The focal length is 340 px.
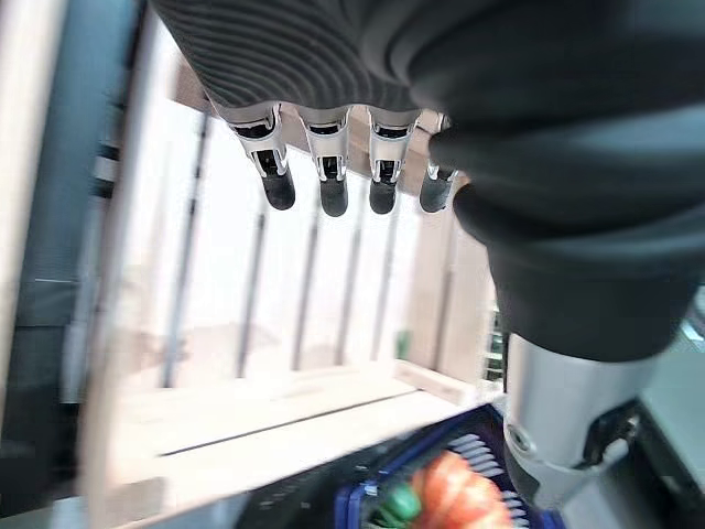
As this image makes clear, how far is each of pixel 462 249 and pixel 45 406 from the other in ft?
1.692

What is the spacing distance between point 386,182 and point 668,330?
0.436 ft

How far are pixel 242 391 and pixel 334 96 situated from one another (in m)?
0.357

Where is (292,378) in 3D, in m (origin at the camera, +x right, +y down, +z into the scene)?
(-0.087, 0.119, 0.440)

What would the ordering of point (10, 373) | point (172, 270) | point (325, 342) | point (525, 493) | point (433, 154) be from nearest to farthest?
point (433, 154) → point (525, 493) → point (10, 373) → point (172, 270) → point (325, 342)

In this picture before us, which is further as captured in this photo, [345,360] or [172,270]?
[345,360]

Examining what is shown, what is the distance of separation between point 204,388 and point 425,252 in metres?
0.406

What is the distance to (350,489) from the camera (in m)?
0.439

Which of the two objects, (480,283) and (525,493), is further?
(480,283)

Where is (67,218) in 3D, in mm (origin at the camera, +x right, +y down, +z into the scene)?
(-176, -40, 208)

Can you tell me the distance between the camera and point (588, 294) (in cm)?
6.8

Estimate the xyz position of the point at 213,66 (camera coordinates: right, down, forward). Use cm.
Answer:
(-3.4, -5.0, 7.9)

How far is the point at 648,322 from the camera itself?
0.068 meters

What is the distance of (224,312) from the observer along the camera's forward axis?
38.7 centimetres

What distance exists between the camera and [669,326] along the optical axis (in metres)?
0.069

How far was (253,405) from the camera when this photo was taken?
0.357 meters

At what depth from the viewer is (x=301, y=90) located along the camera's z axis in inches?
3.39

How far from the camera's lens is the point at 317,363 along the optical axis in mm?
486

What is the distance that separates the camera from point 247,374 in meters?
0.409

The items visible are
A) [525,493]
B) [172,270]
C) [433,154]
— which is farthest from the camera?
[172,270]

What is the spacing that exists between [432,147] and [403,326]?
551mm

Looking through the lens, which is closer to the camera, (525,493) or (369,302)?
(525,493)

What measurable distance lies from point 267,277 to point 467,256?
0.315 m
